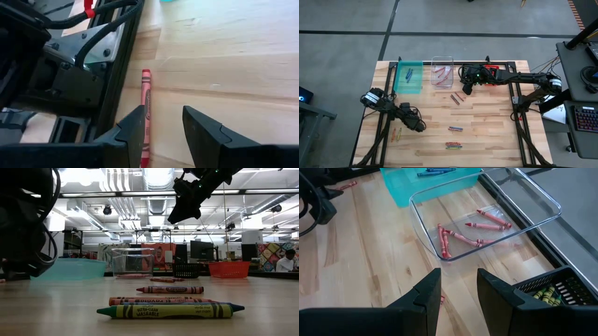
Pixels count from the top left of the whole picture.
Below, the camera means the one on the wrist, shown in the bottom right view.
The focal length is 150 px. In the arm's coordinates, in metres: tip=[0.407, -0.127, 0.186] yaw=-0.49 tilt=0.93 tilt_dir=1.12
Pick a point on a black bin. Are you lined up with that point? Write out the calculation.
Black bin: pixel (551, 292)
Spot straight below the gripper: (457, 319)
Offset right in the picture ≈ 0.173 m
Offset up in the picture ≈ 0.043 m
Picture right, in the arm's axes = (cos(yaw), sin(yaw)) = (cos(-0.49), sin(-0.49)) = (0.882, -0.471)
Picture up, in the arm's axes = (-sin(yaw), cos(yaw)) = (0.471, 0.882)
Move = offset right × picture right + offset up × picture up = 0.173 × (0.882, -0.471) + 0.043 × (0.471, 0.882) = (0.173, -0.044) m
Target = tip + move = (0.407, -0.127) + (0.173, -0.044) = (0.580, -0.171) m
Distance to move = √(0.173² + (-0.044)²) = 0.179 m
Lined up (within 0.02 m)? 0.179 ≥ 0.02, so no
